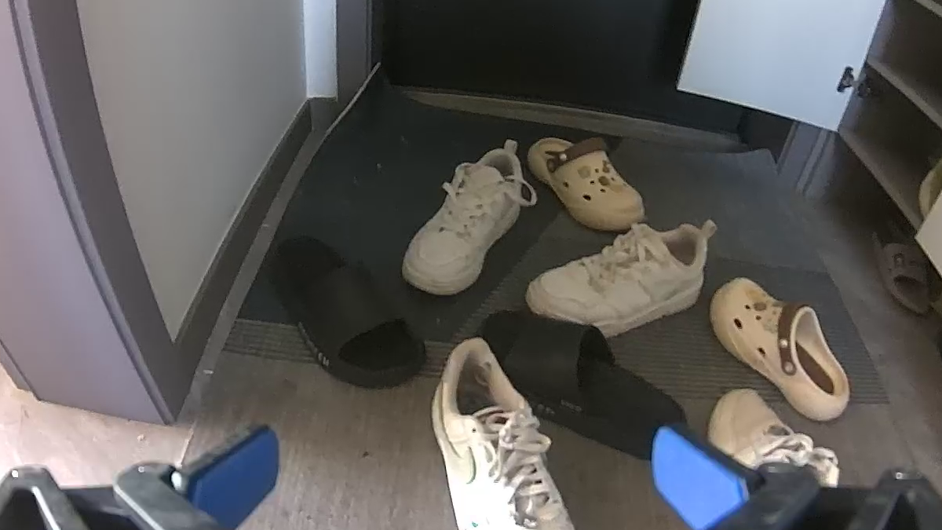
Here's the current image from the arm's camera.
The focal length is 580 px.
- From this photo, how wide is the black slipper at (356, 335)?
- Around 0.113 m.
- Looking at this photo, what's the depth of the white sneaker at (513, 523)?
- Around 0.512 m.
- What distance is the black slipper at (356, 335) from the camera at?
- Around 0.679 m.
